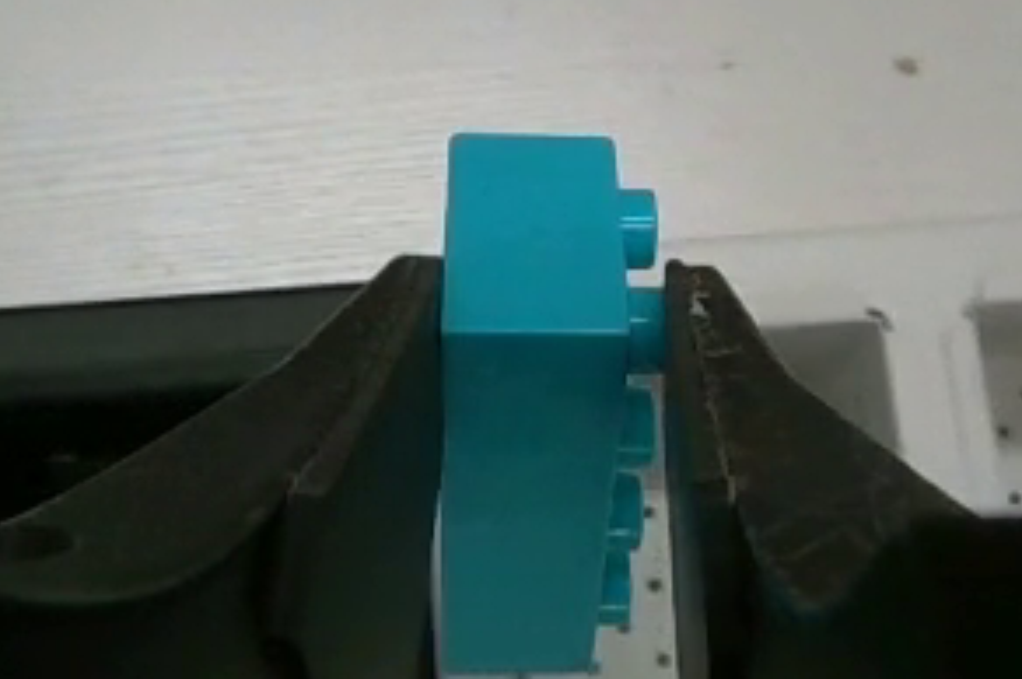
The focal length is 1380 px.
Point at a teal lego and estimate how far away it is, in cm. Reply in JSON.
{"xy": [547, 320], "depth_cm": 13.7}
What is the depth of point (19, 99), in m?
0.369
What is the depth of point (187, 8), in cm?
38.4
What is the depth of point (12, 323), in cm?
23.0
